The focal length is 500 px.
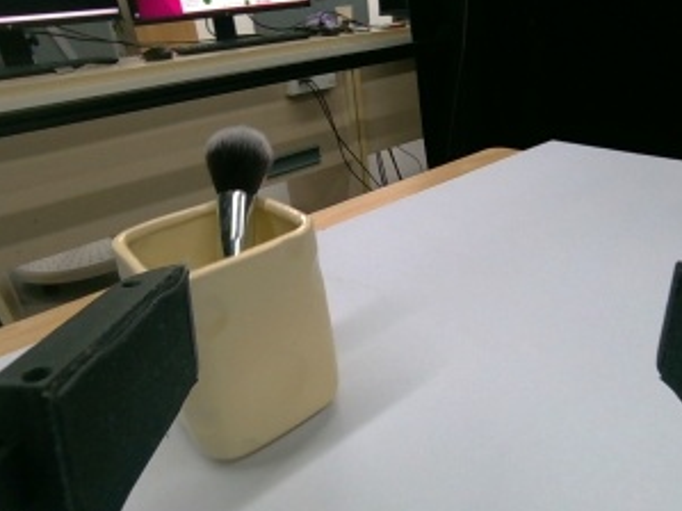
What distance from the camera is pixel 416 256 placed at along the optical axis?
16.98 inches

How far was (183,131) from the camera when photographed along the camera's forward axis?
4.800ft

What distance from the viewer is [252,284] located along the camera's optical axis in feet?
0.711

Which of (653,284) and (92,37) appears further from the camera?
(92,37)

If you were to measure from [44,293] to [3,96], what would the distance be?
3.085 feet

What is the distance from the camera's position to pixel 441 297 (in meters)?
0.365

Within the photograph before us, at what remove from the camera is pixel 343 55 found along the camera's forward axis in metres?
1.311

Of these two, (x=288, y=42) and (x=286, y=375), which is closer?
(x=286, y=375)

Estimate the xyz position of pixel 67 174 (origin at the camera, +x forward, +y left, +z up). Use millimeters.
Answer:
(1331, 715, 213)

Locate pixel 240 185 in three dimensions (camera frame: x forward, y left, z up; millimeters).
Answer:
(265, 52, 37)

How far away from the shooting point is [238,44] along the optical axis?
169.6 centimetres

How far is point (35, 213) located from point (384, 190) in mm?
1072

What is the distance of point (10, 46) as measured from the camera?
1592mm

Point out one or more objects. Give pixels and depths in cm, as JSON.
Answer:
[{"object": "cup", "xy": [242, 322], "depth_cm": 22.1}]

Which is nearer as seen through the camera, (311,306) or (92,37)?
(311,306)

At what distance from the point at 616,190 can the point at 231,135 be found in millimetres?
429

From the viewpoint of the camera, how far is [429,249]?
17.34 inches

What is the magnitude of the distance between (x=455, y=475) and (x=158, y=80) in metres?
1.364
